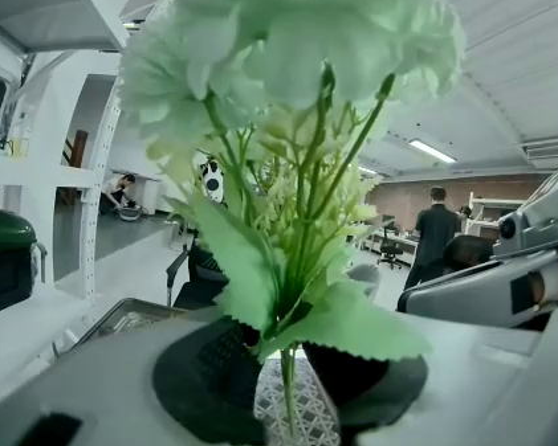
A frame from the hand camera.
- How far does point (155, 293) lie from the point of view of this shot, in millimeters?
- 1725 mm
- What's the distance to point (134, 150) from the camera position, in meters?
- 3.366 m
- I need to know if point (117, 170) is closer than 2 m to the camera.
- No
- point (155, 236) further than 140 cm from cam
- Yes
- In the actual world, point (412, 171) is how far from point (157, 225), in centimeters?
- 598.0 cm
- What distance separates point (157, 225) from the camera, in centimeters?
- 291.1 cm
